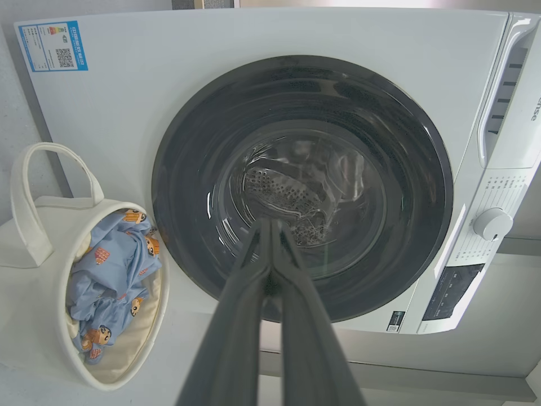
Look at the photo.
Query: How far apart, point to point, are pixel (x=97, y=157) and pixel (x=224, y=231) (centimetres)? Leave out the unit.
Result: 27.0
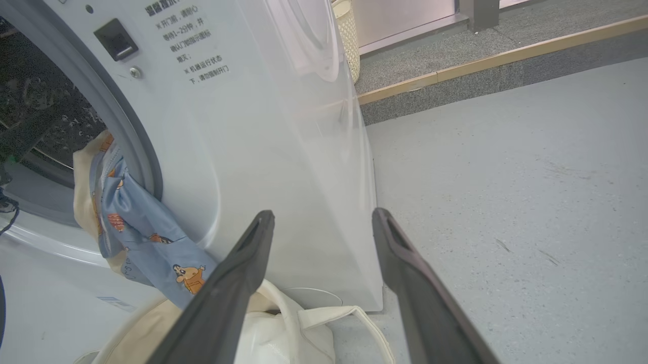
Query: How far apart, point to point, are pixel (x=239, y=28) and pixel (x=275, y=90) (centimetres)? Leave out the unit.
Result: 4.1
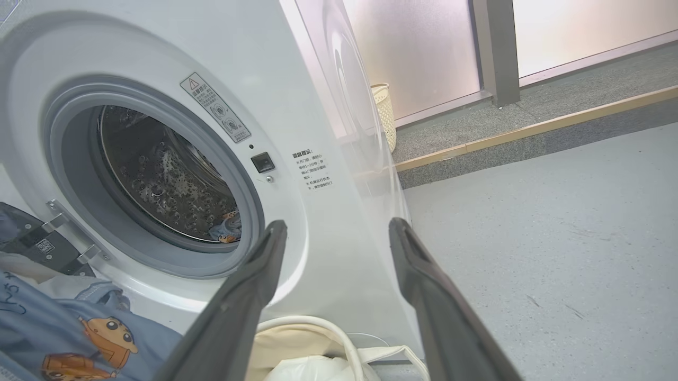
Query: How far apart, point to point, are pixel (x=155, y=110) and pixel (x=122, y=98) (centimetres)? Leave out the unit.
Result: 4.0
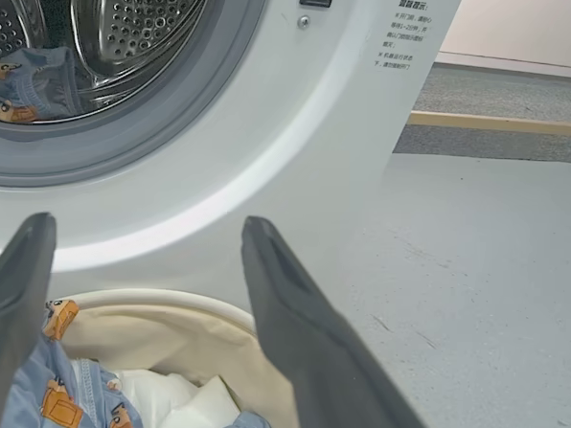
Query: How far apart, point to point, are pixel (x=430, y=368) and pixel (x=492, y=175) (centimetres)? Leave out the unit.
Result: 72.4
